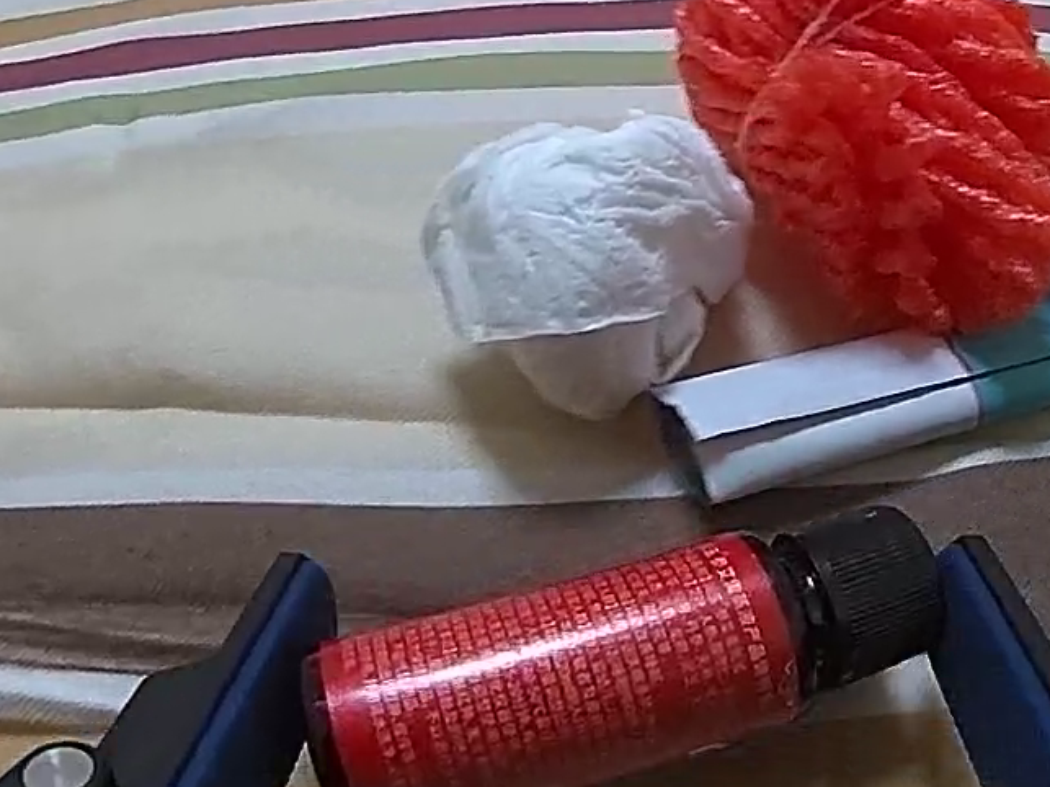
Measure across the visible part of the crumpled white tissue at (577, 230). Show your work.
Real size ≈ 4.2 cm
Edge pixels: (472, 150), (706, 328)
Size in pixels = sqrt((706 - 472)^2 + (328 - 150)^2) = 294 px
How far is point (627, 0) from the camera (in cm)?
22.1
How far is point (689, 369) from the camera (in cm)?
15.4
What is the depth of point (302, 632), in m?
0.104
